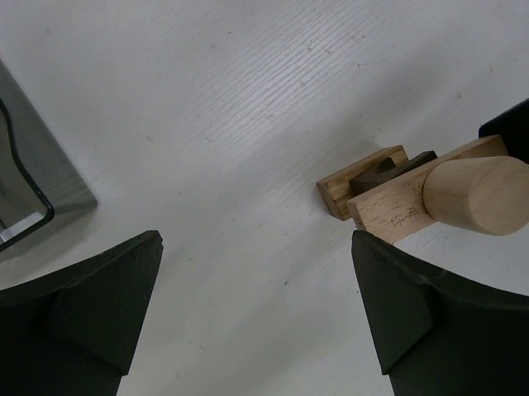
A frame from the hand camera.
Input: How far away along the pointing direction is the light plank at (405, 207) from the gripper fingertips (meters)?
Output: 0.007 m
Input: Find the depth of the wooden cylinder at (475, 194).
1: 0.115 m 2: 0.278 m 3: 0.179 m 4: 0.433 m
Output: 1
Input: Identify whether the light plank at (405, 207) is left or right of the gripper in the image.
1: right 2: left
Output: 1
